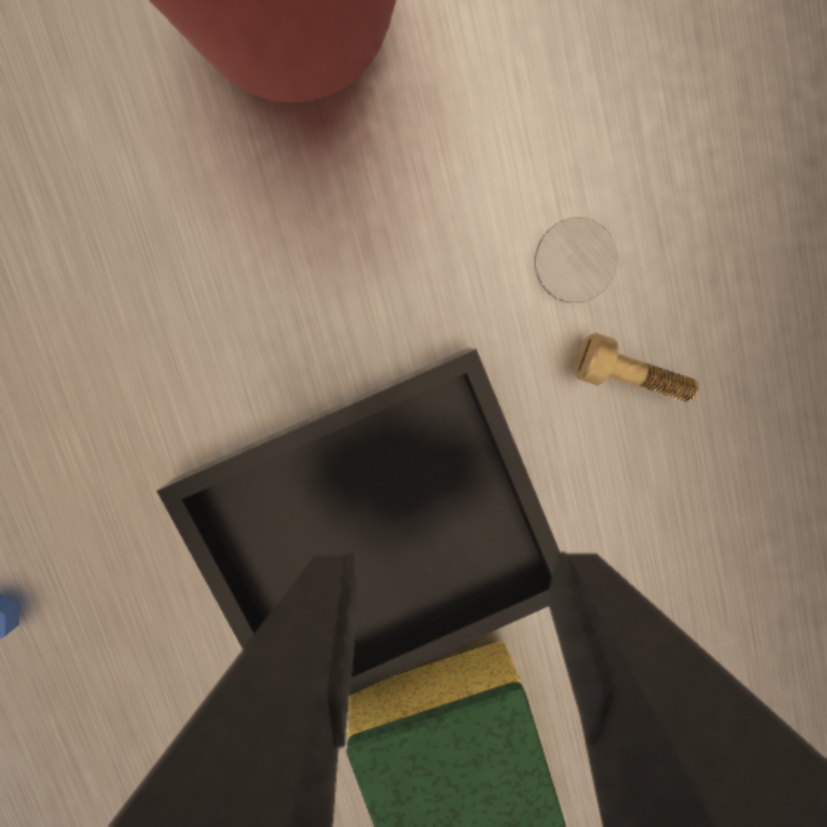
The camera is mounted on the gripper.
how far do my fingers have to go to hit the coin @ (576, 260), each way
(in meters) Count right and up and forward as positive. [0.044, 0.042, 0.089]
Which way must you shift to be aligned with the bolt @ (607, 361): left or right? right
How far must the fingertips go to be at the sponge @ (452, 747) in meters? 0.081
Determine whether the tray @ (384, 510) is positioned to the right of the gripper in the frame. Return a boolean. False
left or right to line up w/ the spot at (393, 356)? left
